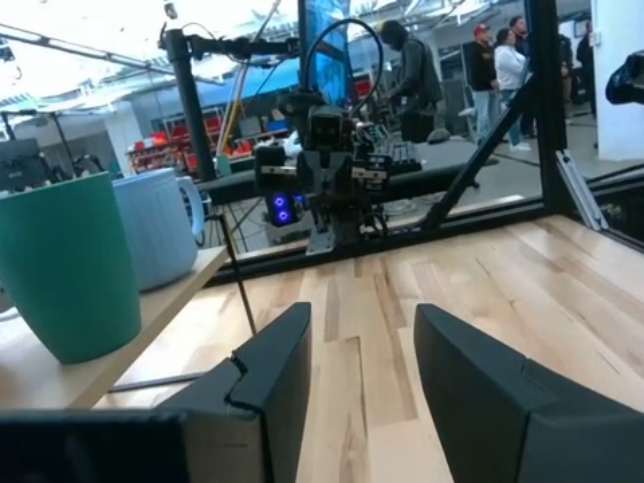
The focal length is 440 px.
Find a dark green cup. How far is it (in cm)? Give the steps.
Pixel: (47, 230)
Opposite edges: (33, 190), (76, 361)
Size in pixels = sqrt((76 - 33)^2 + (361 - 190)^2) = 176 px
True size: about 10.3 cm
Distance from the camera = focal length * true size / size in pixels = 440 * 10.3 / 176 = 25.8 cm
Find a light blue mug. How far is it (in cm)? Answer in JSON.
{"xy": [161, 230], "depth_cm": 36.0}
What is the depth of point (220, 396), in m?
0.06
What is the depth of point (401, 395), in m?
0.33
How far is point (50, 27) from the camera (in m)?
3.67
